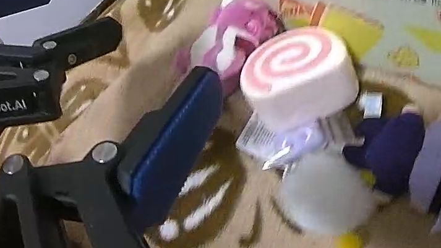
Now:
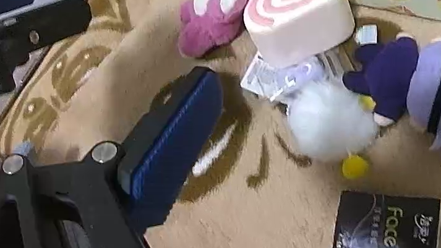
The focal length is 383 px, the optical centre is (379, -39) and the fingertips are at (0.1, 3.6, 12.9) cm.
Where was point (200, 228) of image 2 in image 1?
out of view
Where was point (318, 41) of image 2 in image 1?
[319, 106]
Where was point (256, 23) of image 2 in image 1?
[253, 88]
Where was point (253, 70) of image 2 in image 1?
[249, 129]
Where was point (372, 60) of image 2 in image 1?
[374, 136]
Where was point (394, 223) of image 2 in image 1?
out of view
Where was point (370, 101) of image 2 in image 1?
[371, 177]
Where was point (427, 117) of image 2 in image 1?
[430, 197]
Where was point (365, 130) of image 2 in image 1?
[363, 205]
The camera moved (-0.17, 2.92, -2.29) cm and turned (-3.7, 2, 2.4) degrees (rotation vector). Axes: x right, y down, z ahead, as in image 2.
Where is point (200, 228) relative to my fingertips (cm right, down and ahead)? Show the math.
In image 1: out of view, so can't triangulate
Estimated depth ≈ 21.4 cm
Right of the camera ≈ -13.6 cm
Down from the camera ≈ 20.3 cm
Offset = (right, down, depth) - fingertips = (-13.6, 20.3, 21.4) - (0.1, 3.6, 12.9) = (-13.7, 16.7, 8.5) cm
Would closing now pinch that exact spot? no
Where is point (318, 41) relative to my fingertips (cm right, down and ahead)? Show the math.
In image 1: (319, 106)
Lens distortion: too large to triangulate
Estimated depth ≈ 28.9 cm
Right of the camera = (x - centre x) * depth / focal length = (318 - 379) * 28.9 / 383 = -4.6 cm
Down from the camera = (y - centre y) * depth / focal length = (41 - (-39)) * 28.9 / 383 = 6.0 cm
Offset = (right, down, depth) - fingertips = (-4.6, 6.0, 28.9) - (0.1, 3.6, 12.9) = (-4.7, 2.4, 16.0) cm
Would closing now pinch that exact spot? no
